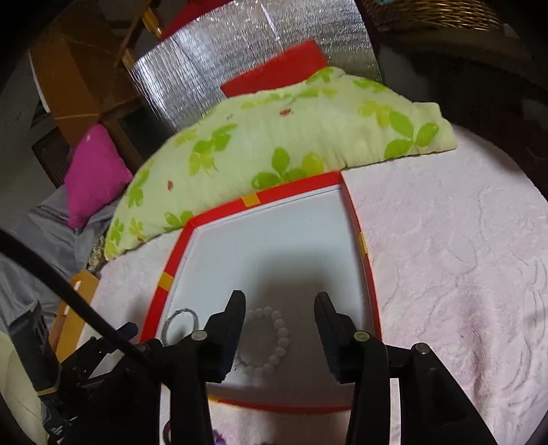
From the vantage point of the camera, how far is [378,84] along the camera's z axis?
347 mm

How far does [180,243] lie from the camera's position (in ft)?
1.057

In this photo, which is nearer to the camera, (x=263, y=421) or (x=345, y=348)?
(x=345, y=348)

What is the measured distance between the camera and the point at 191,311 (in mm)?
237

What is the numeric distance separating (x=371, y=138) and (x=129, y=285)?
1.713 feet

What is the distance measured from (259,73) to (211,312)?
79.3 cm

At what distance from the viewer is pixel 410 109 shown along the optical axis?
24.5 cm

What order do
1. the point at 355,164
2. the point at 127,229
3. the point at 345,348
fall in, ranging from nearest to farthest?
1. the point at 345,348
2. the point at 355,164
3. the point at 127,229

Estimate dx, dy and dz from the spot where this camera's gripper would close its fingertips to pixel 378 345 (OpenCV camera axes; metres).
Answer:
(0.039, 0.005, -0.060)

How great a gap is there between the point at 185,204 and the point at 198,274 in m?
0.154

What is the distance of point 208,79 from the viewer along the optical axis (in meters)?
0.652

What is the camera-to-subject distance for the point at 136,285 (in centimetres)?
34.1

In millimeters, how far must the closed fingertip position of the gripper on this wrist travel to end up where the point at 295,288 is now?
81

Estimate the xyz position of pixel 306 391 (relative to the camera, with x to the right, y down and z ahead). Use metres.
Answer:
(0.023, 0.123, 0.139)

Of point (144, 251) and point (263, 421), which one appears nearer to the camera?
point (263, 421)

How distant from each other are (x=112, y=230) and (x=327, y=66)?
90.7cm

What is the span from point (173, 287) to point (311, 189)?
24.9 centimetres

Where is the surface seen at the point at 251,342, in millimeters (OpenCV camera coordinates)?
(-25, 98, 184)

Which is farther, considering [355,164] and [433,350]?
[355,164]

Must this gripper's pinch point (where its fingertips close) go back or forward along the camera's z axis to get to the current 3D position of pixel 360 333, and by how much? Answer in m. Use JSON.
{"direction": "back", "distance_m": 0.051}

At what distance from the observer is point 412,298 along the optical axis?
15.9 cm

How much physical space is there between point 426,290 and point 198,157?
0.400 meters

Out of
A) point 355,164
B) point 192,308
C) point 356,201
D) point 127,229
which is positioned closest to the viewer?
point 192,308

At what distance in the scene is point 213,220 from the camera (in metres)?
0.345

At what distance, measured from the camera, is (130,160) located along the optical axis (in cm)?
70.0

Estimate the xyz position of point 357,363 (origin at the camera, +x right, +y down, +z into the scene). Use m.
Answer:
(0.031, 0.047, 0.067)

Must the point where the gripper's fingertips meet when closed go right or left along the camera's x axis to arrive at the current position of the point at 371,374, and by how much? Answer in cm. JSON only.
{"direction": "right", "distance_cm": 3.0}
